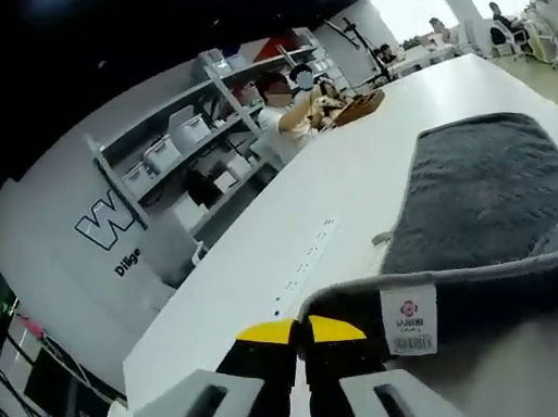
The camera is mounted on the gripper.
Q1. Based on this photo, what's the distance between the point at (479, 225) and the point at (198, 95)? (Unit: cm)
A1. Around 283 centimeters, point to point.

Q2. For this image, is the point at (146, 288) less than 470 centimeters away from the camera?
A2. yes

Q3. Give the depth of the point at (479, 225) relative to the camera. (Unit: cm)
A3. The depth is 22 centimeters.

Q4. So how far is the point at (152, 303) from the point at (146, 288)? (Unit: cm)
A4. Looks like 18 centimeters.

